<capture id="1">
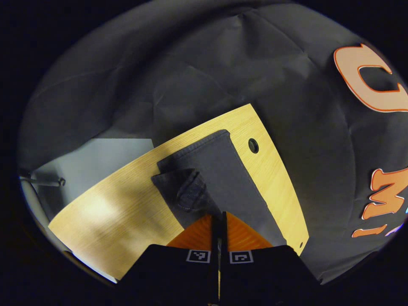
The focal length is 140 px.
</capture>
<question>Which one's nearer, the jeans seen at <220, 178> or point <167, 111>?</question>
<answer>The jeans seen at <220, 178></answer>
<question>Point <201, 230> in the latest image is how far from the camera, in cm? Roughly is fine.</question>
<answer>Roughly 10 cm</answer>
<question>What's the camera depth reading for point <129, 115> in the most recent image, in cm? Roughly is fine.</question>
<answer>Roughly 72 cm</answer>
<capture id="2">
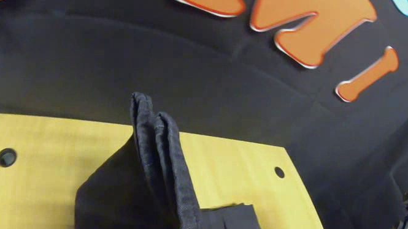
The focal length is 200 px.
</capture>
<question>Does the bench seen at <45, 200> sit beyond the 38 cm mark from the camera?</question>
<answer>Nope</answer>
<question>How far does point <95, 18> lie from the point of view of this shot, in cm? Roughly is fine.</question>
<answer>Roughly 23 cm</answer>
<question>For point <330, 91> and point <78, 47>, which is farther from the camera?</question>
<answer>Point <330, 91></answer>
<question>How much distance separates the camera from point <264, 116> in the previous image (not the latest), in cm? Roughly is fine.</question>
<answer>Roughly 51 cm</answer>
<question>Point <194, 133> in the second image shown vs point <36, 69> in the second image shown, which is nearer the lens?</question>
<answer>Point <36, 69> in the second image shown</answer>
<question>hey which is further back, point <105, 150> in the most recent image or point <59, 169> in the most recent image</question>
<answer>Point <105, 150> in the most recent image</answer>
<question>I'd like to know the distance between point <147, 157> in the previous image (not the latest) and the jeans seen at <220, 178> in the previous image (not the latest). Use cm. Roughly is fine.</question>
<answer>Roughly 18 cm</answer>
